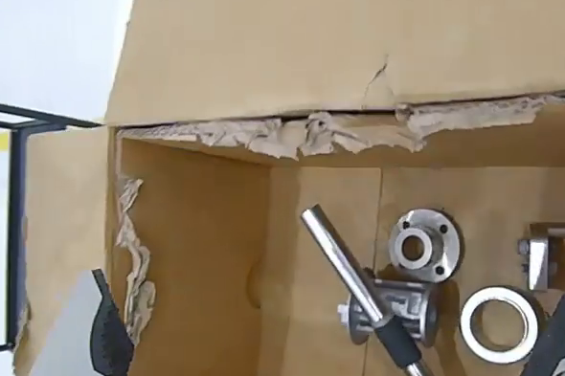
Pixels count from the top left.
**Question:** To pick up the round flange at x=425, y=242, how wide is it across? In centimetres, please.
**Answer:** 5.2

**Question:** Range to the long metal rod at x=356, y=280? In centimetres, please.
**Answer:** 30.3

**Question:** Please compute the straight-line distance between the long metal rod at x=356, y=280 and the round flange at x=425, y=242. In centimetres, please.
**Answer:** 5.9

